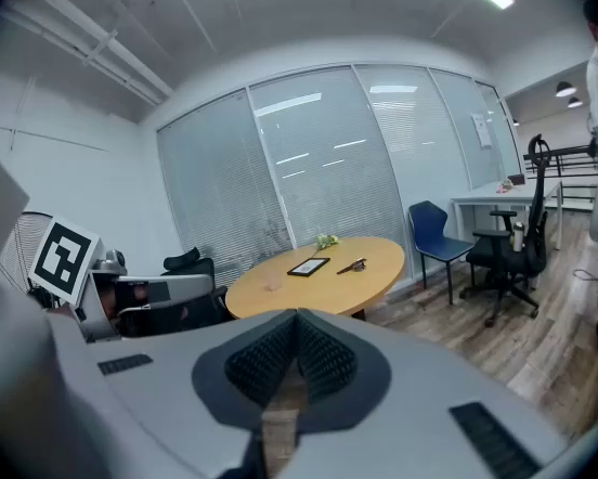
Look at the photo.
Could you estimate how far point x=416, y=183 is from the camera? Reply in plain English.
Depth: 134 centimeters.
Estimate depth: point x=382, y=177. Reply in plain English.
The depth is 134 centimeters.
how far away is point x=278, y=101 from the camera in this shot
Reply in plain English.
Roughly 121 centimeters.
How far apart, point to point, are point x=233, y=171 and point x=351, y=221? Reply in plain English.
115 centimeters
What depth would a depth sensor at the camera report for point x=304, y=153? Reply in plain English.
130 centimeters.
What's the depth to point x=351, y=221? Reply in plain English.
I'd estimate 142 centimeters.
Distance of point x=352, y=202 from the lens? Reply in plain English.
The depth is 138 centimeters.
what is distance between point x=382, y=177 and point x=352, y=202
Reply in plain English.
Roughly 38 centimeters.
